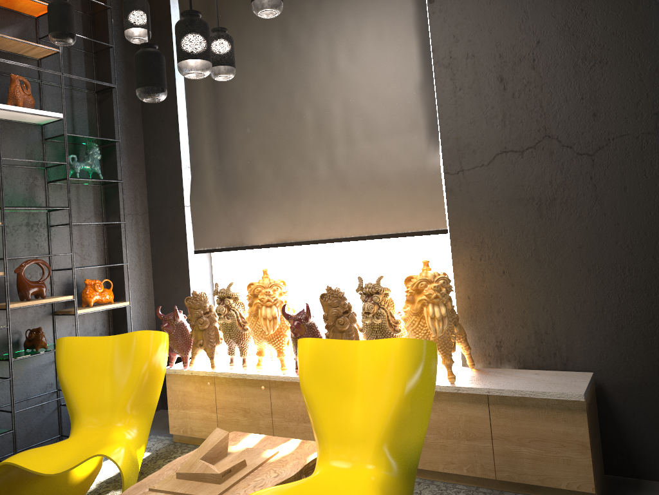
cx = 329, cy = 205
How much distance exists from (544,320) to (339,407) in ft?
4.32

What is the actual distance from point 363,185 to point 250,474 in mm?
1987

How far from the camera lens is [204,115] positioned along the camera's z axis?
183 inches

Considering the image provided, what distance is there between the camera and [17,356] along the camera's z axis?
3.86 metres

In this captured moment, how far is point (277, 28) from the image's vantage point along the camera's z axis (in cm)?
428

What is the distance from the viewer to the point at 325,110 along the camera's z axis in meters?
4.07

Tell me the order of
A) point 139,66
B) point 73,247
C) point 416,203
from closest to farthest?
point 139,66 < point 416,203 < point 73,247

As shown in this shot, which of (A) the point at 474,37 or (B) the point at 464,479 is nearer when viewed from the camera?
(B) the point at 464,479

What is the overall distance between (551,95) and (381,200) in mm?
1260

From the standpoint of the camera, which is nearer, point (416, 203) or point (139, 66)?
point (139, 66)

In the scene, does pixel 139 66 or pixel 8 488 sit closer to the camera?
pixel 139 66

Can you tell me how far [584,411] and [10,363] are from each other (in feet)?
11.3

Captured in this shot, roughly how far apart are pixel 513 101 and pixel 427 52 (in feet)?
2.54

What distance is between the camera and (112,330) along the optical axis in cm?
475

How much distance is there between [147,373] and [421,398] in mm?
1694

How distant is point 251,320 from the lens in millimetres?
3521

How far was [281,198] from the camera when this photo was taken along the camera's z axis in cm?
424

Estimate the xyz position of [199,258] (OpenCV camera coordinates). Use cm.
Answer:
(-110, 44, 485)

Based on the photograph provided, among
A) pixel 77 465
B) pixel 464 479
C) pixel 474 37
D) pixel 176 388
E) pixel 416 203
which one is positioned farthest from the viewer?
pixel 176 388

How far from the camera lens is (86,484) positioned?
126 inches

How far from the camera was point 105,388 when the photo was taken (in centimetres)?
326

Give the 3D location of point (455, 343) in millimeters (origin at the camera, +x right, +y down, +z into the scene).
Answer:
(669, 731, 3026)

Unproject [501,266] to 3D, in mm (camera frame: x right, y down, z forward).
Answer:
(969, 340, 3217)
